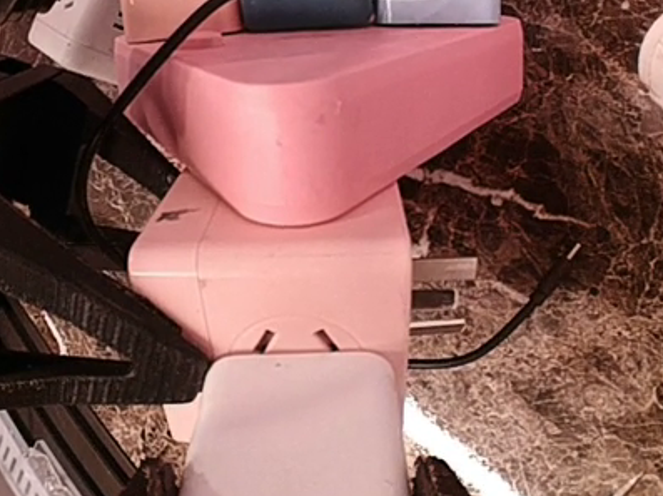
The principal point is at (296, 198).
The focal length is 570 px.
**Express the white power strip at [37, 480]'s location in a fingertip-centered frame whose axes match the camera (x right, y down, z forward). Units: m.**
[-0.179, 0.144, 0.244]

